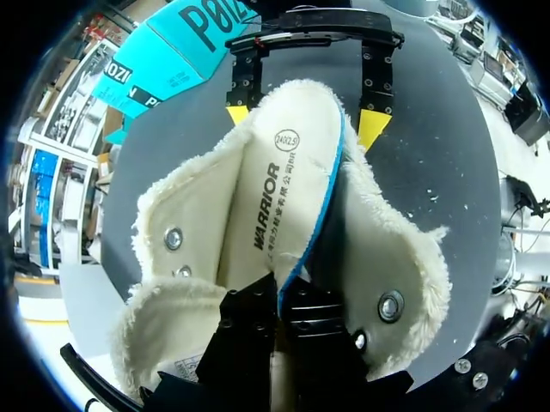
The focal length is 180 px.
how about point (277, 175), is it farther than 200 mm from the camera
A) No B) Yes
A
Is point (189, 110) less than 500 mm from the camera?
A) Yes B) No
A
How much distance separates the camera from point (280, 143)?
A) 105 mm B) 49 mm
A
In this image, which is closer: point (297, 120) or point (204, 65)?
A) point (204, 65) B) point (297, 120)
B
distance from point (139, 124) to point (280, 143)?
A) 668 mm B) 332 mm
B
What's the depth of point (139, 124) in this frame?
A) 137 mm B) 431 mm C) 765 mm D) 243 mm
D
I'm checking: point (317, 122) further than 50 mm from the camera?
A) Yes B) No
A
